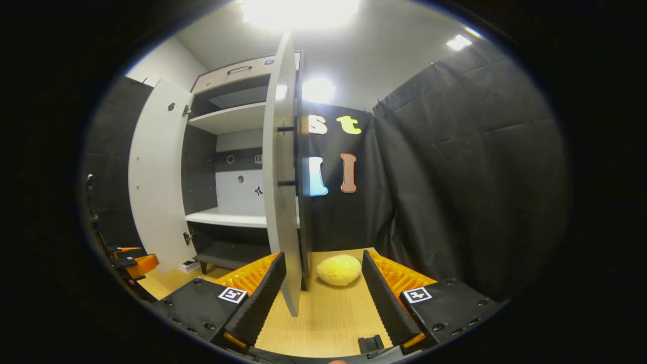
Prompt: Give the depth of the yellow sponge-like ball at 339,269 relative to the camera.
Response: Maybe 56.1cm.

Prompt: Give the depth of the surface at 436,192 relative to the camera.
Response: Maybe 77.2cm.

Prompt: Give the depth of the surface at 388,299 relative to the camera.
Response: Maybe 7.0cm.

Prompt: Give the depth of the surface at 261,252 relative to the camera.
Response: Maybe 61.1cm.

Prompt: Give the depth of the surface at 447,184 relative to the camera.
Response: Maybe 69.9cm.

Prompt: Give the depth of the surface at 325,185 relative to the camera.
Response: Maybe 105.4cm.

